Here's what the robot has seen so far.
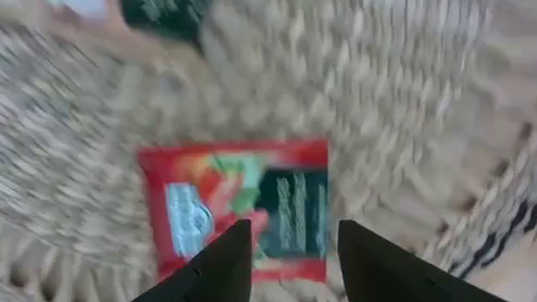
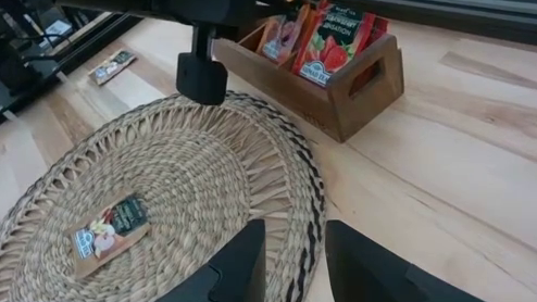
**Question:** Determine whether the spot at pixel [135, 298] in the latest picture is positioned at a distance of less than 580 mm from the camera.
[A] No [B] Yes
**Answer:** B

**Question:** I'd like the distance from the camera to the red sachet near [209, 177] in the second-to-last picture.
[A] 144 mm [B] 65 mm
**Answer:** A

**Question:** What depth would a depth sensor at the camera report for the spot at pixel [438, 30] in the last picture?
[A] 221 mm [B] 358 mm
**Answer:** B

